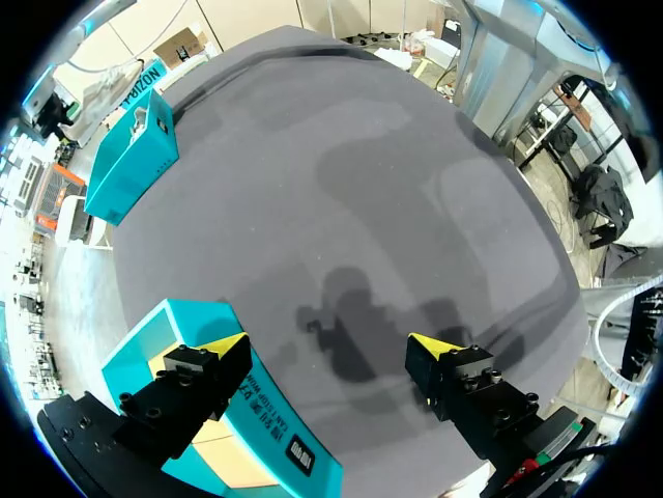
Input: I'd like to know the distance between pixel <484, 315> and pixel <386, 223>. In cm, please.
Output: 22.7cm
Input: I'd like to know the distance between pixel <277, 382> and pixel <502, 160>. In cm, please.
Output: 61.8cm
Input: I'd like to know the distance between pixel <172, 110> and pixel <326, 323>. In cm, please.
Output: 86.9cm
Input: Of pixel <502, 160> and pixel <172, 110>, which sits deeper in the scene?
Output: pixel <172, 110>
Input: What depth does the camera see pixel <386, 223> at in cm?
Output: 33.4cm
Input: Under 20cm from the camera, pixel <484, 315>?
Output: no
Input: What's the range from the camera to pixel <449, 271> in cm?
Output: 30.7cm
Input: depth of pixel <326, 323>
In cm, please.
Output: 31.1cm
